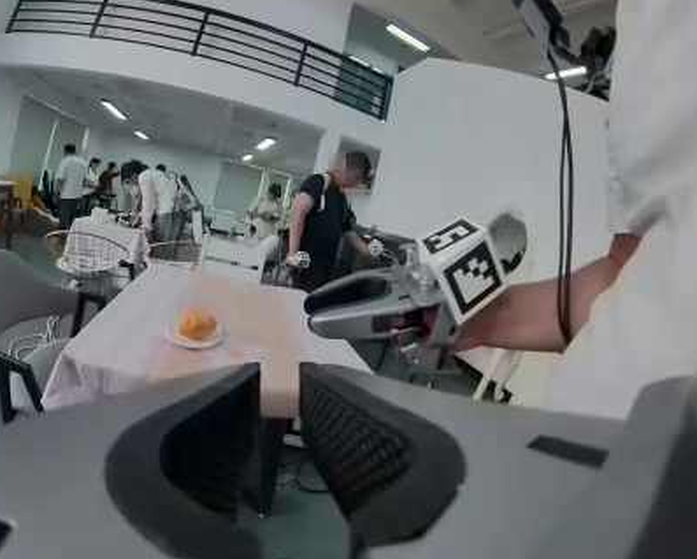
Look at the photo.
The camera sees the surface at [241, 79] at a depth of 2.64 metres.
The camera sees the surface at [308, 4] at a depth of 2.81 metres.
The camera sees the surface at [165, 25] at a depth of 1.91 metres.
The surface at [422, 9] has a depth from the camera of 3.58 metres.
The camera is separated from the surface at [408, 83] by 3.39 metres.
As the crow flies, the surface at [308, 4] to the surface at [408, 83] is 2.07 metres.
